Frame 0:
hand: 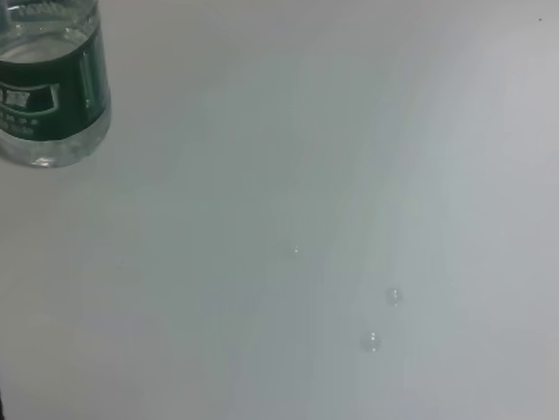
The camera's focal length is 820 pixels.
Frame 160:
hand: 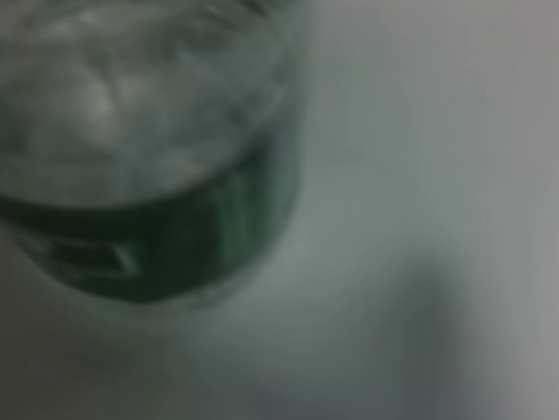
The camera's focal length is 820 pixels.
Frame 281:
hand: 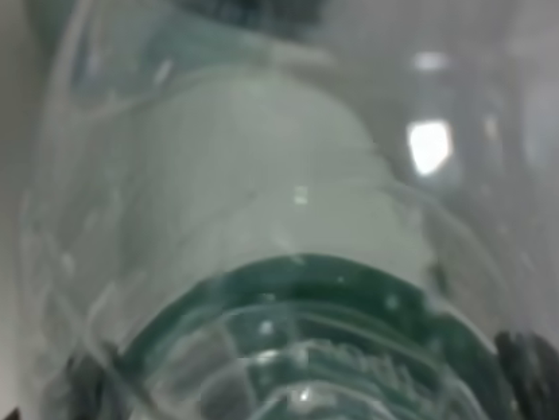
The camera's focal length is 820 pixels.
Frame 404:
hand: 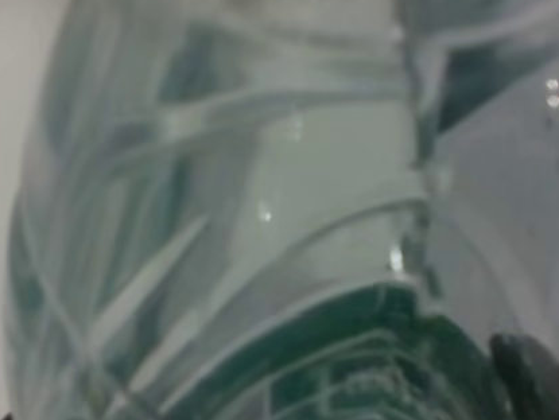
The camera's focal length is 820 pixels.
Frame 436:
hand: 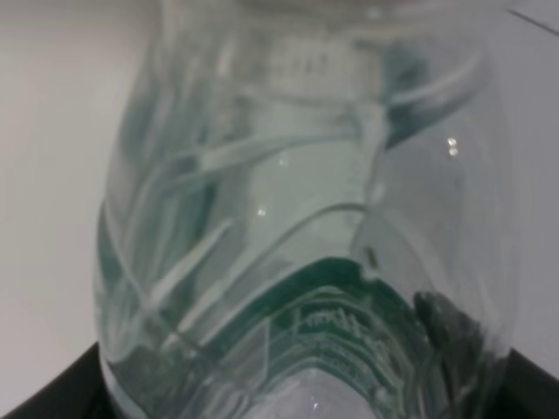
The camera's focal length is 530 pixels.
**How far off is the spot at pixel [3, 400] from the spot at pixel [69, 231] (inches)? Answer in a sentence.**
From the spot at pixel [69, 231] to the spot at pixel [3, 400] it is 4.1 in.

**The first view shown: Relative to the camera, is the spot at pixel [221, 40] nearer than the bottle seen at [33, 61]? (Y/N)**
N.

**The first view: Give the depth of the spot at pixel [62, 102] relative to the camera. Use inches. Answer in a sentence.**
The picture puts the spot at pixel [62, 102] at a depth of 14.8 in.

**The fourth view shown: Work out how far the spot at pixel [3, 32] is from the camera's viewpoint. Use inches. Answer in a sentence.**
The z-distance from the camera to the spot at pixel [3, 32] is 9.0 in.

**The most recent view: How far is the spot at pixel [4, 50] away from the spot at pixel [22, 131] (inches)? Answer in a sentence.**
A string stretched from the spot at pixel [4, 50] to the spot at pixel [22, 131] would measure 1.3 in.

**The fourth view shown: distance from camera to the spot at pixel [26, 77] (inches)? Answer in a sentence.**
In camera coordinates, the spot at pixel [26, 77] has a depth of 9.5 in.

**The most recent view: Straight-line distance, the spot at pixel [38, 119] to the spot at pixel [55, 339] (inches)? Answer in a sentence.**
The actual distance between the spot at pixel [38, 119] and the spot at pixel [55, 339] is close to 5.2 in.

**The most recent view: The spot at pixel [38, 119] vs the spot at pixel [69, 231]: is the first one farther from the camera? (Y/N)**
N.

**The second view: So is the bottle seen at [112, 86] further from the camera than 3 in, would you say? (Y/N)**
Y.

